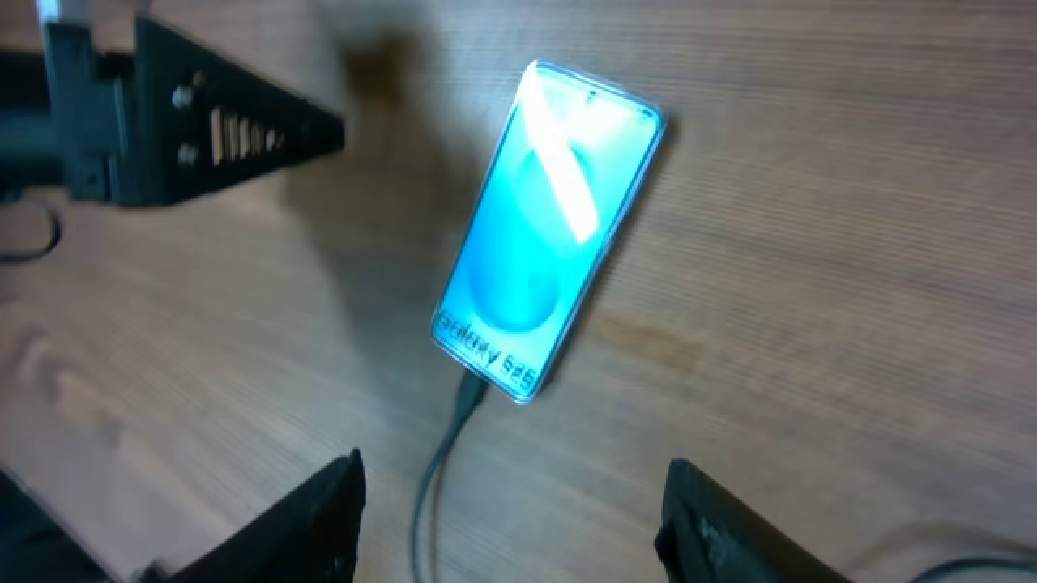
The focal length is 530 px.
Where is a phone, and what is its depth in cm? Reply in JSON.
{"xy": [577, 144], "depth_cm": 22.7}
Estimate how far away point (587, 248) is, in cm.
23.0
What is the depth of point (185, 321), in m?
0.41
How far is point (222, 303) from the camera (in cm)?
38.4
